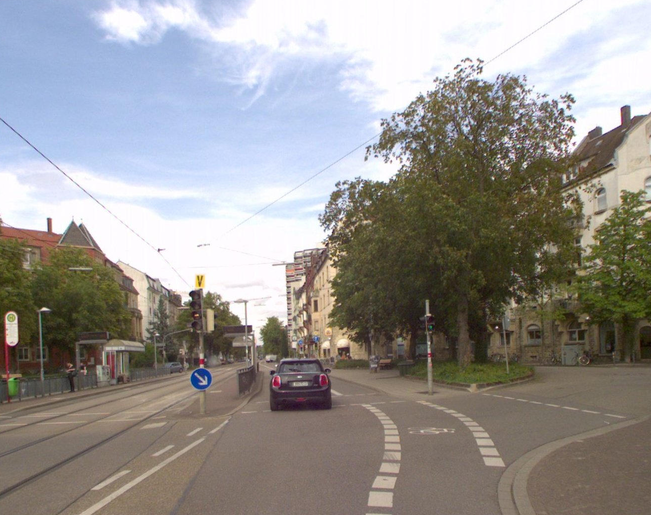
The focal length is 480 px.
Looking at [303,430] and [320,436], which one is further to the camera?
[303,430]

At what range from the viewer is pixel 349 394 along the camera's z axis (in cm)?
1879

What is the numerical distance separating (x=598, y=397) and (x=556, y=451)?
790cm

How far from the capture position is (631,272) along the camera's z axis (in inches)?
1341

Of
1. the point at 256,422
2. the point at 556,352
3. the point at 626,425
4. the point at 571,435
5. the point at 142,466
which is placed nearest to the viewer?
the point at 142,466

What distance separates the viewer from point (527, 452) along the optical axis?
279 inches

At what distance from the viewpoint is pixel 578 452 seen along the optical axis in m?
6.84

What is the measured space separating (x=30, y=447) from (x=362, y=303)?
2361cm

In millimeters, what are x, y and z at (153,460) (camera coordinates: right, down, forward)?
(-2589, 2966, 6663)

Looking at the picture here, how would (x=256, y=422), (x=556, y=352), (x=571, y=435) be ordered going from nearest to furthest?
(x=571, y=435)
(x=256, y=422)
(x=556, y=352)

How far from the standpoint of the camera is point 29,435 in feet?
32.4

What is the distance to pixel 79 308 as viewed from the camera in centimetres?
4758

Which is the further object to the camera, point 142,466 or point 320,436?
point 320,436

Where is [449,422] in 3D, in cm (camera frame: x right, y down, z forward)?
(259, 342, 990)

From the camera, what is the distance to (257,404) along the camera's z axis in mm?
14816

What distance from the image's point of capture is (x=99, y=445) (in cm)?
831

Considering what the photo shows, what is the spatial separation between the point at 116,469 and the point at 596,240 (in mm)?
45293

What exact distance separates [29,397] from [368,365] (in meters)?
27.9

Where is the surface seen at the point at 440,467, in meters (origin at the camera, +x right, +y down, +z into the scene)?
(1.54, 2.78, 6.21)

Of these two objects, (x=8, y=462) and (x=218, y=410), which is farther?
(x=218, y=410)

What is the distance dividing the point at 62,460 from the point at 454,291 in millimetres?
19147

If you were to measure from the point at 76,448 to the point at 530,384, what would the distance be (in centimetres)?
1766

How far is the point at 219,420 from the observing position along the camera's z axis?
11097 mm
